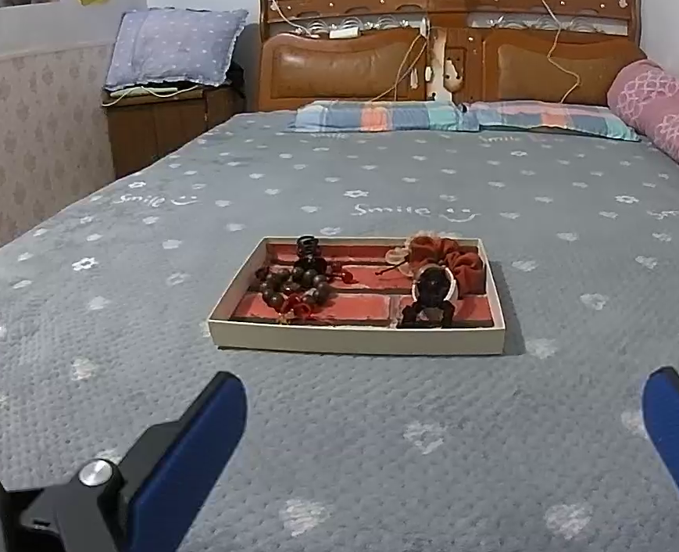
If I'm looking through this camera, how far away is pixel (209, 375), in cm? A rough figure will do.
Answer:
It's 51 cm away.
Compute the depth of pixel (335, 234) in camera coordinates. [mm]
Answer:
827 mm from the camera.
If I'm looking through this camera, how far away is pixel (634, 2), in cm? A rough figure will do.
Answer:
Roughly 166 cm.
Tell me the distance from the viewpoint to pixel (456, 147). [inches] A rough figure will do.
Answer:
I'd estimate 55 in.
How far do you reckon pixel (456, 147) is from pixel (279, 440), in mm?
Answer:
It's about 1192 mm.
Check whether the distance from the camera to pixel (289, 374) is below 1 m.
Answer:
Yes
